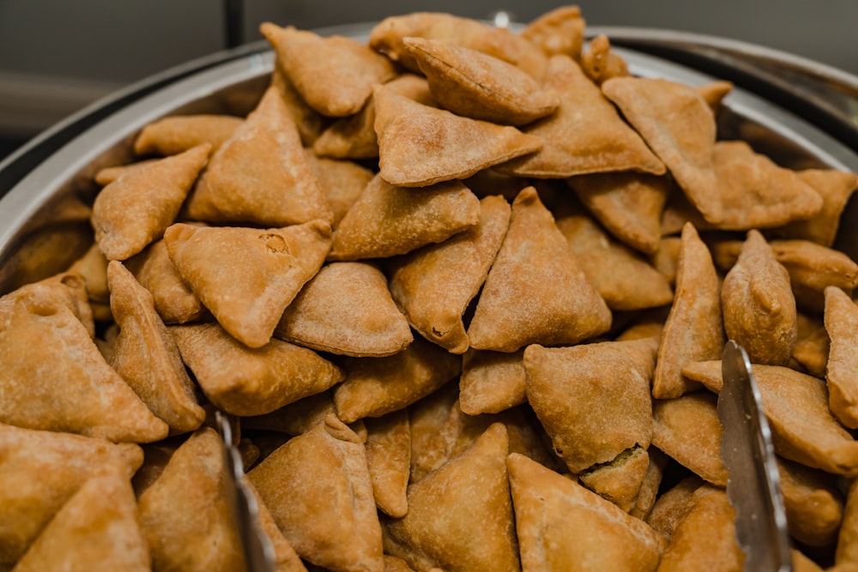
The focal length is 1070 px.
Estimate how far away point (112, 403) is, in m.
0.45
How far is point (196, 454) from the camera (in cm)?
45.4
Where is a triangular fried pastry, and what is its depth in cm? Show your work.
Location: (690, 318)
Edges: (676, 395), (693, 227)
Size in pixels = √((693 - 676)² + (395 - 227)²) = 169 px
True size ≈ 8.0 cm
Distance from the camera = focal length · true size / size in pixels = 1070 · 8.0 / 169 = 50.7 cm
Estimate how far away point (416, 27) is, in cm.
57.4
